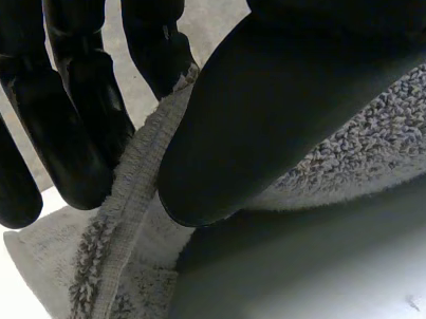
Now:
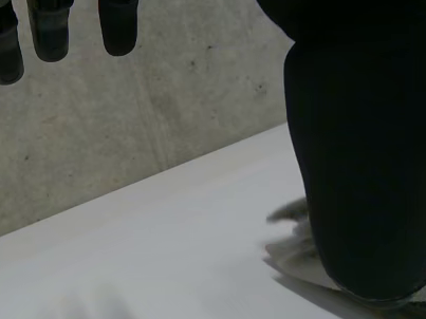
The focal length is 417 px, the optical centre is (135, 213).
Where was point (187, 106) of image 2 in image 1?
[218, 33]
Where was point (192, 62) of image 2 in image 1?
out of view
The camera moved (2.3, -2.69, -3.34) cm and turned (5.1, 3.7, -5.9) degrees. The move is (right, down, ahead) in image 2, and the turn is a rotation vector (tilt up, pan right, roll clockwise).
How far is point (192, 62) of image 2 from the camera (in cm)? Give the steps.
Match in image 1: out of view, so can't triangulate
Depth by eye ≈ 68.6 cm
